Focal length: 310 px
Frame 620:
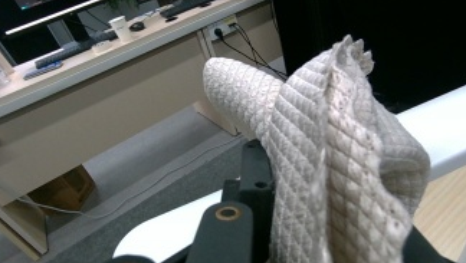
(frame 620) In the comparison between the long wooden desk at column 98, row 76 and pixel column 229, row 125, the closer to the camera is the long wooden desk at column 98, row 76.
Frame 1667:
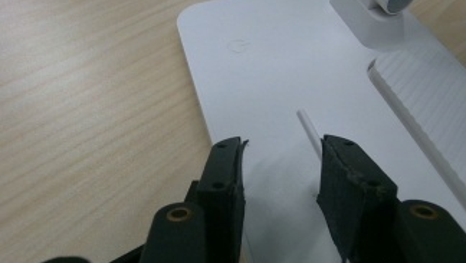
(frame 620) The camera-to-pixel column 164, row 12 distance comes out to 6 ft.
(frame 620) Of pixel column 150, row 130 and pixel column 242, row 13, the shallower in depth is pixel column 242, row 13.
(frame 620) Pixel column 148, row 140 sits 8 ft from the camera.
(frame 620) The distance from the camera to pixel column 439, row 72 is 4 ft.
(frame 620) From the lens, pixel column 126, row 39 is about 5 ft away.
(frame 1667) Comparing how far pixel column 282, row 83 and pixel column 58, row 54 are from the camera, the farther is pixel column 58, row 54.
